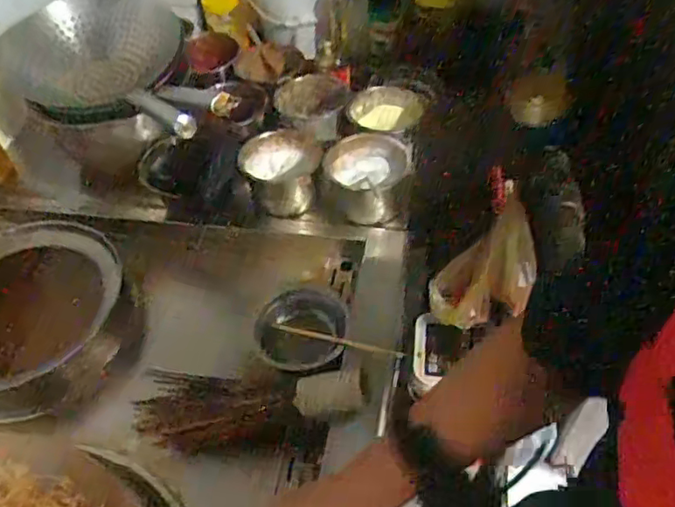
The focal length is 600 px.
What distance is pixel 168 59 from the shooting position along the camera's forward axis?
126.3 centimetres

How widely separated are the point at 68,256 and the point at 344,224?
445 mm

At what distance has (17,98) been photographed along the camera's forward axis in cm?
114.8

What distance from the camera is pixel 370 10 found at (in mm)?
1067

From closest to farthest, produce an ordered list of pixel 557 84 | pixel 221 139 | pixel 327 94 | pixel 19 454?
pixel 19 454
pixel 557 84
pixel 221 139
pixel 327 94

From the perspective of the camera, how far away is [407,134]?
37.81 inches

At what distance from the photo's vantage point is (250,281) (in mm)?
994

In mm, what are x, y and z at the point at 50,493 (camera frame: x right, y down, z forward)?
(-321, 268, 675)

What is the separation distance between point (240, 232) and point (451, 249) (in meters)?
0.34

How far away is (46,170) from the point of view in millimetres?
1042

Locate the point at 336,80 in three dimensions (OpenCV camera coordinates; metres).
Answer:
(-0.002, -0.317, 1.108)

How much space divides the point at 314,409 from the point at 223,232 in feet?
1.16

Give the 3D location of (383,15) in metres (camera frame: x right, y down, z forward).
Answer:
(0.081, -0.423, 1.072)

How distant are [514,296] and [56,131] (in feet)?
2.57

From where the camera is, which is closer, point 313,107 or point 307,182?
point 307,182

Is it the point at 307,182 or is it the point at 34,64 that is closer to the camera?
the point at 307,182

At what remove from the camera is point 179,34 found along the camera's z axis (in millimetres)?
1240

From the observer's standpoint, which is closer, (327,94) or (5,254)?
(5,254)

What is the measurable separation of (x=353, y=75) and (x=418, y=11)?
16.5 centimetres

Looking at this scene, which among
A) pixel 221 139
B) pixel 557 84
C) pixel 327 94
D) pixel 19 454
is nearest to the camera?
pixel 19 454

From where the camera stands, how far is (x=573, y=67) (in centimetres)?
75.8

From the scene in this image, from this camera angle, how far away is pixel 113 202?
3.579 feet

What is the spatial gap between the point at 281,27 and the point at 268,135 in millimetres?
381
